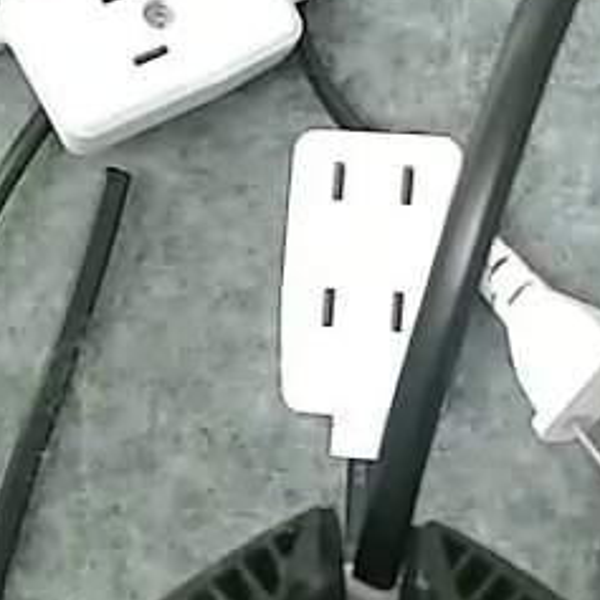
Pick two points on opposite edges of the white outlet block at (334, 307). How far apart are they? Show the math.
Physical span ≈ 5.0 cm
Edges: (304, 411), (384, 134)
Apparent span = √((384 − 304)² + (411 − 134)²) = 288 px
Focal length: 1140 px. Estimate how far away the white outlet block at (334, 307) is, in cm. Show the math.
Distance = focal length × physical span ÷ apparent span = 1140 × 5.0 ÷ 288 = 19.8 cm
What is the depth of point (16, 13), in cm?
20.8
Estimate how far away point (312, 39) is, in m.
0.234
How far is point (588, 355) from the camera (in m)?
0.194
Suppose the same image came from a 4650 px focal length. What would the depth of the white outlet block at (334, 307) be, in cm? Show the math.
Distance = focal length × physical span ÷ apparent span = 4650 × 5.0 ÷ 288 = 80.7 cm
